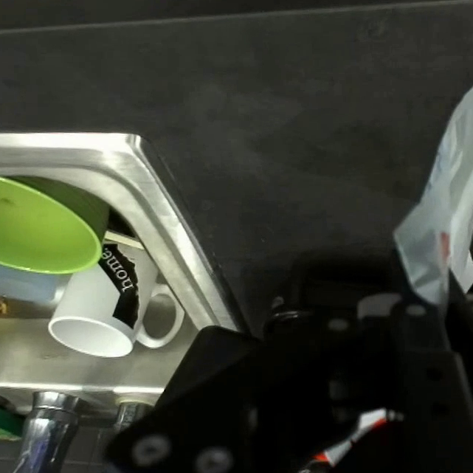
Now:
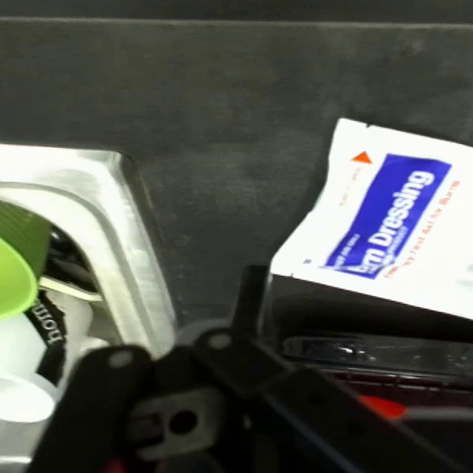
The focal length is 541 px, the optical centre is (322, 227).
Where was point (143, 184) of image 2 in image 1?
[162, 160]
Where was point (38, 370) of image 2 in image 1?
[114, 314]
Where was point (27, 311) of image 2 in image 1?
[102, 263]
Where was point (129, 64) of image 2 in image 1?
[130, 60]
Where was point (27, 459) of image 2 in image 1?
[114, 387]
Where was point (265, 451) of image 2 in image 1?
on the gripper
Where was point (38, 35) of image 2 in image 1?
[51, 42]
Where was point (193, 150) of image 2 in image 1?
[199, 129]
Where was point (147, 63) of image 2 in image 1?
[145, 58]
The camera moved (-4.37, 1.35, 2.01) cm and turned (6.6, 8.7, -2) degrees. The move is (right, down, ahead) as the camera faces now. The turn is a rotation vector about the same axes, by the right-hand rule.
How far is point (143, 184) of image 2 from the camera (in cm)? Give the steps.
In image 1: (162, 160)
Lens distortion: small
Corrected for the turn = (162, 160) rotated by (-6.6, -8.7, 2) degrees = (71, 213)
Disparity in x = 71 - 143 = -72 px
Pixels from centre = 71 - 322 = -251 px
Depth = (focal length × move right - pixels from centre × move ahead) / disparity = (541 × (-4.37) - (-251) × 2.01) / (-72) = (-2364.17 - (-504.51)) / (-72) = -1859.66 / (-72) = 25.8 cm
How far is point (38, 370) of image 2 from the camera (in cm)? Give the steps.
In image 1: (114, 314)
Lens distortion: small
Corrected for the turn = (114, 314) rotated by (-6.6, -8.7, 2) degrees = (1, 379)
Disparity in x = 1 - 38 = -37 px
Pixels from centre = 1 - 322 = -321 px
Depth = (focal length × move right - pixels from centre × move ahead) / disparity = (541 × (-4.37) - (-321) × 2.01) / (-37) = (-2364.17 - (-645.21)) / (-37) = -1718.96 / (-37) = 46.5 cm
